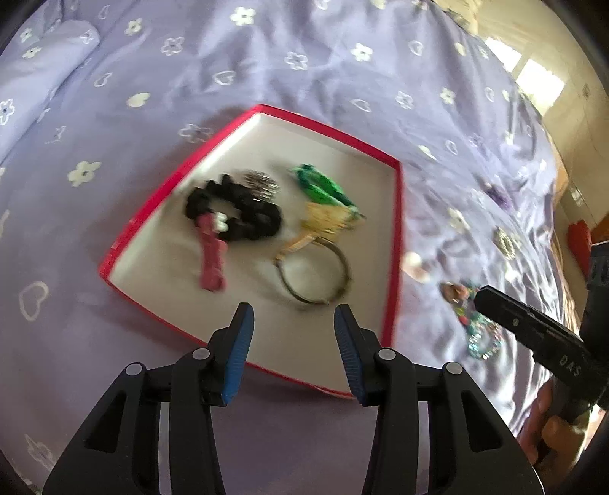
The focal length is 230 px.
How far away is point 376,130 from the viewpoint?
33.0 centimetres

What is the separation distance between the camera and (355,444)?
11.1cm

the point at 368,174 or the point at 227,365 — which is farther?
the point at 368,174

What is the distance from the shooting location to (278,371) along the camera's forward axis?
0.14m

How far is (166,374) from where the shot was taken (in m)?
0.07

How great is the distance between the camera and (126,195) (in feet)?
0.58

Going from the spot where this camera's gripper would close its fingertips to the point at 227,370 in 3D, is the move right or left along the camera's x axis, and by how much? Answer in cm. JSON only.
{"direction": "left", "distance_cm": 2.2}

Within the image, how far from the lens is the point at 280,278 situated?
182 millimetres

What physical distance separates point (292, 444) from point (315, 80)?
48.9 centimetres

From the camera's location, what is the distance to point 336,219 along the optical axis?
202mm

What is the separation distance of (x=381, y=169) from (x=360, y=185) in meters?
0.06

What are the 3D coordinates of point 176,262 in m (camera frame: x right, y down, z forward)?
(-0.091, 0.009, 0.165)

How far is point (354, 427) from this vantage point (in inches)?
4.66

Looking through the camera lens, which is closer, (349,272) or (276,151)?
(349,272)

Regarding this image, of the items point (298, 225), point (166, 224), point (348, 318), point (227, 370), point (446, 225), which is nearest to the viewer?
point (227, 370)

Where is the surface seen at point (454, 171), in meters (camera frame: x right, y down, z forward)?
(0.307, -0.152, 0.354)

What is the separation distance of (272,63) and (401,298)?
411 mm

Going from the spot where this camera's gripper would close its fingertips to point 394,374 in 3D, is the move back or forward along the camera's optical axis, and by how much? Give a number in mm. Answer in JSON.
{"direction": "back", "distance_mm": 66}

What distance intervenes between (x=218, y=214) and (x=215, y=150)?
0.333ft

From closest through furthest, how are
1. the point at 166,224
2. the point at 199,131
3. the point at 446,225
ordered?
the point at 166,224 → the point at 199,131 → the point at 446,225

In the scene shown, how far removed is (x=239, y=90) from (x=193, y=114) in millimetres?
94

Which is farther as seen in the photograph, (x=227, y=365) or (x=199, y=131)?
(x=199, y=131)

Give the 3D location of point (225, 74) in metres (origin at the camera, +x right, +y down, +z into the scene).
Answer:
(-0.111, -0.289, 0.293)

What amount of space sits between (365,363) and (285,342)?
92mm

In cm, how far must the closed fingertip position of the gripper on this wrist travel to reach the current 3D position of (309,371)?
5.5

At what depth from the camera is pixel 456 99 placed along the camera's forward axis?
1.242 feet

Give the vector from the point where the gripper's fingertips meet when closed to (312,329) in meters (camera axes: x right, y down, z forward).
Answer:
(0.014, 0.024, 0.036)
